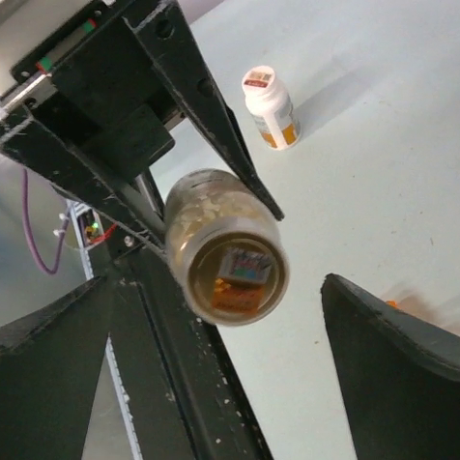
### For the next grasp on the white pill bottle @ 268,100, shift left or shift right?
right

### The container @ 225,251 — how far ahead of the fingertips along the approach axis (cm)?
0.6 centimeters

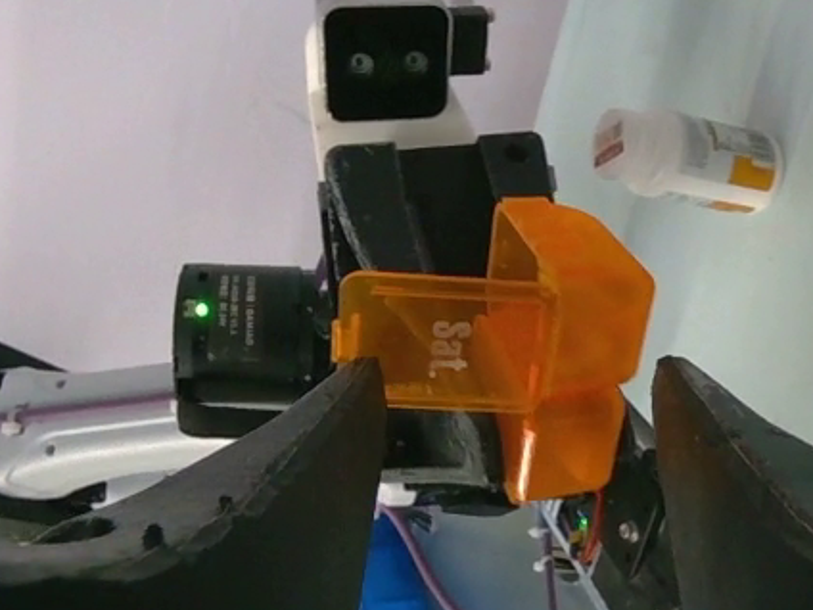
### For the next grasp on the white pill bottle @ 693,160, shift left or shift right?
right

### The white pill bottle @ 693,160 — how far ahead of the fingertips along the approach axis (cm)?
25.2 centimeters

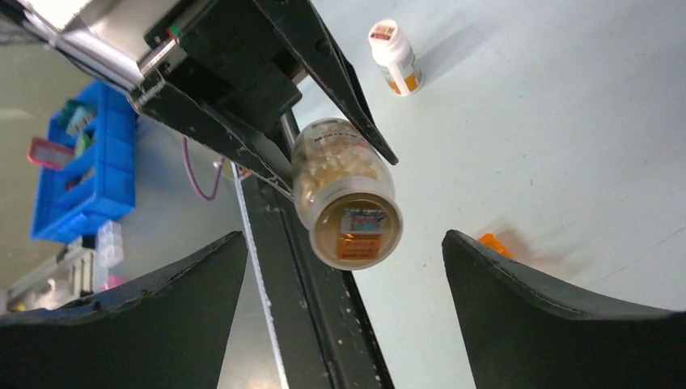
### For the next grasp on the bottle @ 391,49, shift left or shift right?
right

### The bottle @ 391,49 — how far ahead of the fingertips along the approach axis (cm)?
33.2 centimeters

